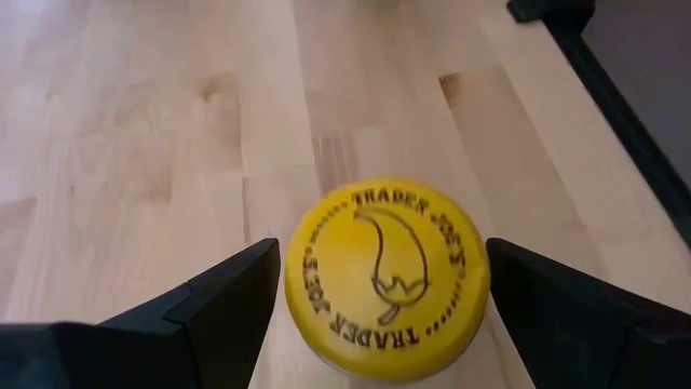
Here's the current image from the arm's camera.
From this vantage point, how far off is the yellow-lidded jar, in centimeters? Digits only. 7.7
